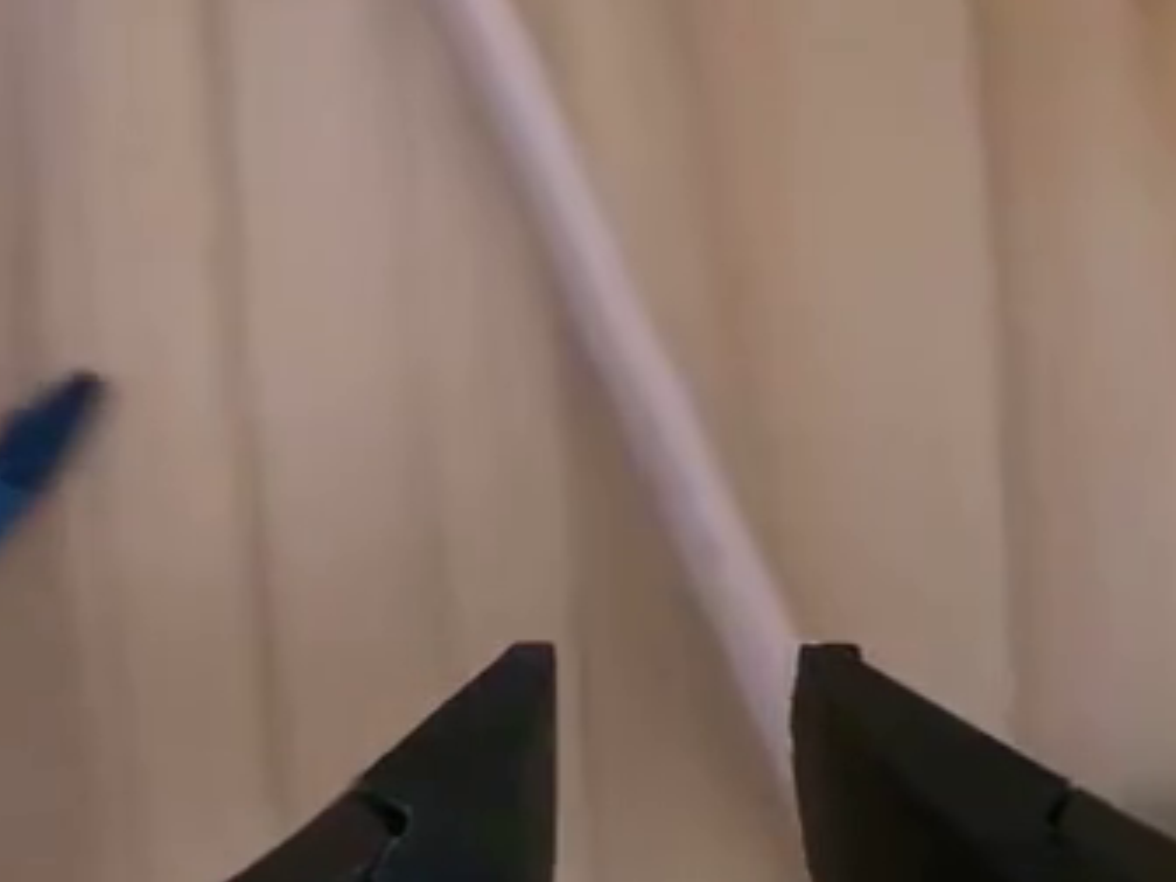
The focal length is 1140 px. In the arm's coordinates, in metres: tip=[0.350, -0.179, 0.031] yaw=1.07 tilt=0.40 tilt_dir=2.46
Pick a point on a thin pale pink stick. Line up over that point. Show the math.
Thin pale pink stick: pixel (733, 579)
Going straight down, the gripper lands at: (642, 652)
Gap right in the picture ≈ 0.011 m
Gap up in the picture ≈ 0.009 m
Picture right, in the arm's axes = (cos(yaw), sin(yaw)) = (cos(1.07), sin(1.07)) = (0.480, 0.877)
Picture up, in the arm's axes = (-sin(yaw), cos(yaw)) = (-0.877, 0.480)
Move = gap right × picture right + gap up × picture up = 0.011 × (0.480, 0.877) + 0.009 × (-0.877, 0.480) = (-0.003, 0.014) m
New position = tip + move = (0.350, -0.179) + (-0.003, 0.014) = (0.347, -0.165) m
Length of the move = √((-0.003)² + 0.014²) = 0.014 m
Lined up to begin with (within 0.02 m)? 0.014 < 0.02, so yes
